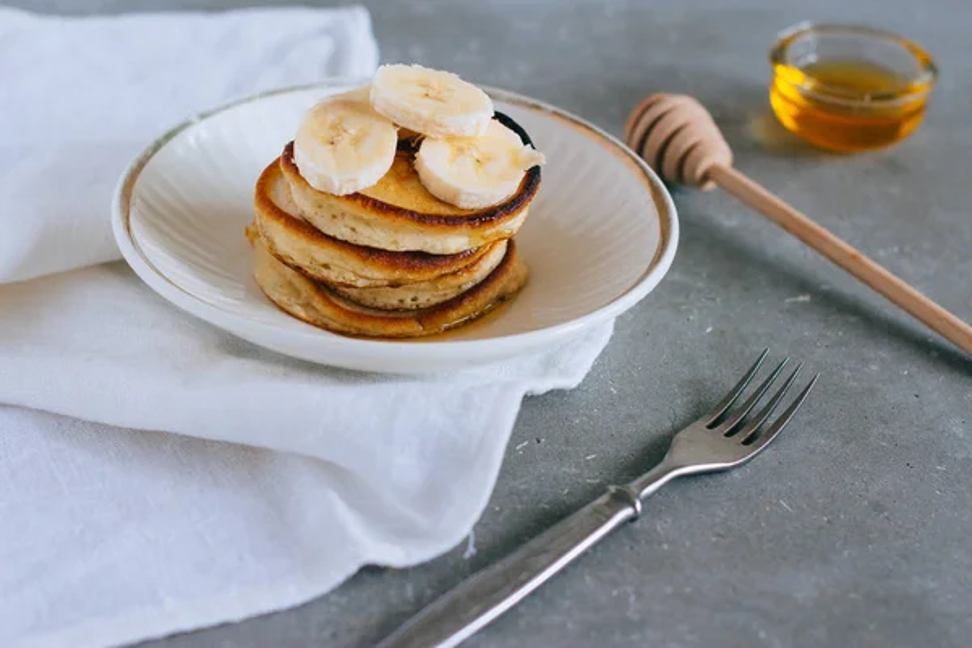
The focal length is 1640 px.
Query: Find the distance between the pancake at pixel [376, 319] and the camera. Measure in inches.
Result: 20.4 in, roughly.
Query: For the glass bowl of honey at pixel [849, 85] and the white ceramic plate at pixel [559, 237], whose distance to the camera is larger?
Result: The glass bowl of honey lies farther out.
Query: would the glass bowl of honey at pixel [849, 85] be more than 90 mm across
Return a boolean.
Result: False
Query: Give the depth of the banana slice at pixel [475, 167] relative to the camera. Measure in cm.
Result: Around 51.3 cm.
